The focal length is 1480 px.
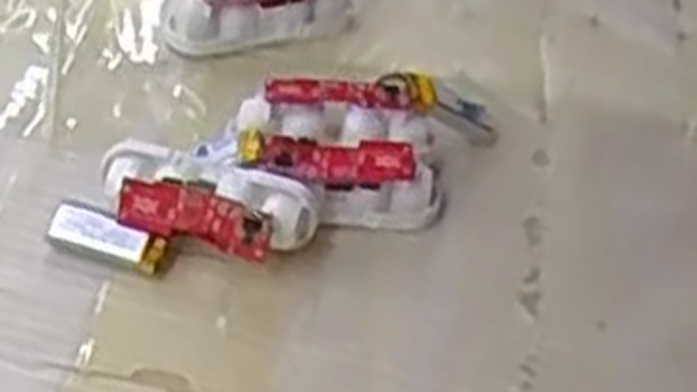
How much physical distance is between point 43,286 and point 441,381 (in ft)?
0.370

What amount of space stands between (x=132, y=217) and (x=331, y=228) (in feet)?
0.198

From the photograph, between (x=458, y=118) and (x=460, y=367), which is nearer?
(x=460, y=367)

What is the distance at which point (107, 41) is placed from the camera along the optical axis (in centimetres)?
47.0

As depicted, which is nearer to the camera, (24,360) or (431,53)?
(24,360)

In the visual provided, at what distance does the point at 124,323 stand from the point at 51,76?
99 mm

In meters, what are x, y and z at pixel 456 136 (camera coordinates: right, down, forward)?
(0.033, -0.018, 0.456)

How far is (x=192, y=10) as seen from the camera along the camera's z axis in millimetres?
474

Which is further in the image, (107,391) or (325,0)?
(325,0)

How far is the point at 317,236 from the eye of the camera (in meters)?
0.434

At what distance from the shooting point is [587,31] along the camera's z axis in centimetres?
51.5

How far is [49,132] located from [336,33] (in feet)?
0.342

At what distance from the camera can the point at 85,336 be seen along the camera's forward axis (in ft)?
1.297

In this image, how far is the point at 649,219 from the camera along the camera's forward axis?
45.7 centimetres

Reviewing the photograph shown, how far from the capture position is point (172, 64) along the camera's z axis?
1.557 feet

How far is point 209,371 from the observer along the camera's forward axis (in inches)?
15.59

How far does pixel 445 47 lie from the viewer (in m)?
0.494

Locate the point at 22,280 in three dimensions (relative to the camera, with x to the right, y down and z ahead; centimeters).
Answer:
(-9.1, 2.4, 40.9)

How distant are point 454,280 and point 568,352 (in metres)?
0.039

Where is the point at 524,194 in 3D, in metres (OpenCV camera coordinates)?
(0.053, -0.001, 0.454)

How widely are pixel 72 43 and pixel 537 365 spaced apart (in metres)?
0.180
